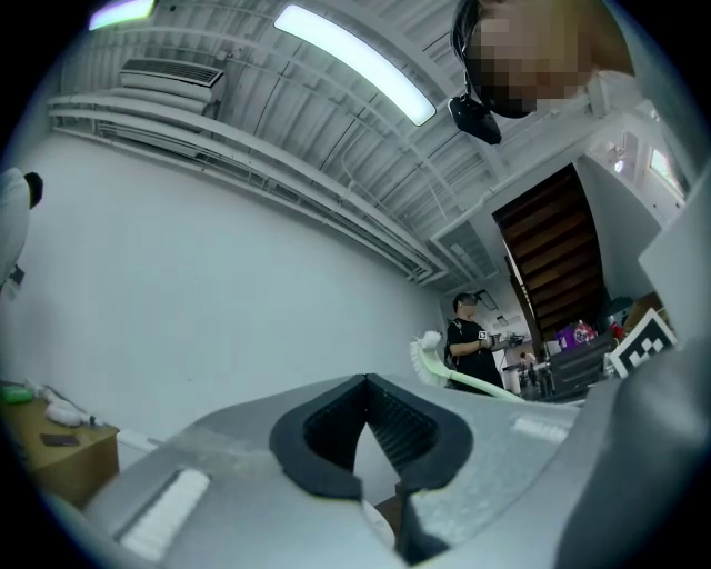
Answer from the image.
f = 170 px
- Estimate the true distance between the spot at pixel (303, 149) and the spot at pixel (240, 151). Measure in m.
= 0.57
- Estimate the true distance between the spot at pixel (469, 235) and the spot at pixel (214, 323). Measure in m.
= 2.82
- Estimate the true distance between the spot at pixel (358, 315) and the spot at pixel (500, 193). Measure in m.
= 1.92
- The spot at pixel (403, 269) closer than 1 m to the lens?
= no
- Tell me how far into the scene the spot at pixel (500, 193) sits, measured from the camera. Measure in m.
= 1.29
- i need the depth for the spot at pixel (214, 323)
Measure in m.
= 0.77
